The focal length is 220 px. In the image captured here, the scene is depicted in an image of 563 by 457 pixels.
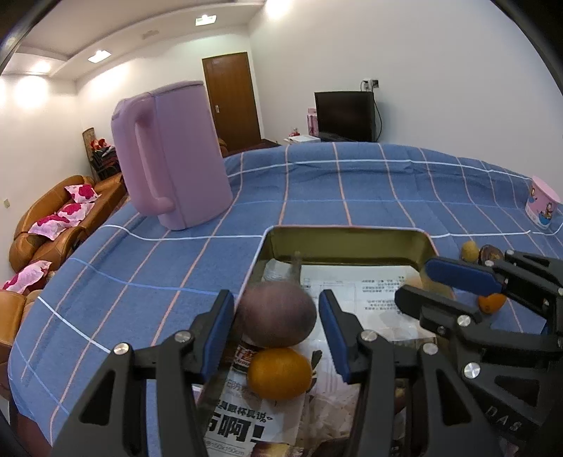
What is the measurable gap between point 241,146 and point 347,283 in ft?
14.128

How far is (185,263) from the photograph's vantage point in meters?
0.235

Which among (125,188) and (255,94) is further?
(255,94)

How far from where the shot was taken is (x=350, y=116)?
4.698 feet

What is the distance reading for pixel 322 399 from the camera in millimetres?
109

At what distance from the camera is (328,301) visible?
0.103m

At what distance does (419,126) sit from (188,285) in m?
1.533

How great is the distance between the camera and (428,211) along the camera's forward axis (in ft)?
0.848

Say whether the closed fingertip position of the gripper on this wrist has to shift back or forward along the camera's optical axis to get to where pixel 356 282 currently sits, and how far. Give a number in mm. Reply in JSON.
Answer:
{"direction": "forward", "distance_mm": 53}

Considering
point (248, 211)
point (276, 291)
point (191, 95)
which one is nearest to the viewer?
point (276, 291)

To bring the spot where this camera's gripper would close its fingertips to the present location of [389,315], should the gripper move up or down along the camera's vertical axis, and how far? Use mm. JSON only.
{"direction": "down", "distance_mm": 26}

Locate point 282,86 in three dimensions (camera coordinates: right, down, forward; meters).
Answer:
(0.096, -2.246, 2.555)

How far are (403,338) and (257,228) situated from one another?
0.209m

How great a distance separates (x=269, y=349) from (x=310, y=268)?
0.107 metres

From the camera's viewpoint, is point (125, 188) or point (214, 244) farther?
point (125, 188)

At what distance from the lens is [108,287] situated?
208mm

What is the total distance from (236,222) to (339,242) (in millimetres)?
155

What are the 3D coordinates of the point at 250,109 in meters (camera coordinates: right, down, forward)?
(-0.490, -2.554, 3.631)

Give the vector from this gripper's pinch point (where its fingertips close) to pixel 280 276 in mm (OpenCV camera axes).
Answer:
(5, -1, 69)

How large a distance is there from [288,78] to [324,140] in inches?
52.46

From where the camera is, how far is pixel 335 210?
0.950 feet

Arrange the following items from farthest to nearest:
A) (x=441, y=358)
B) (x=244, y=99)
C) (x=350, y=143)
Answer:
(x=244, y=99), (x=350, y=143), (x=441, y=358)

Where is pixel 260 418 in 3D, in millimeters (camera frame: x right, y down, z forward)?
(-10, 113, 102)

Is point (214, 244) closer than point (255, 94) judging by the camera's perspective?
Yes

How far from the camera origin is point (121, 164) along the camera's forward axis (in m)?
0.189

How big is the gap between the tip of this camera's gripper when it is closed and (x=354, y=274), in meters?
0.096

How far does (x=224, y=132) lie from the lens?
3.682m
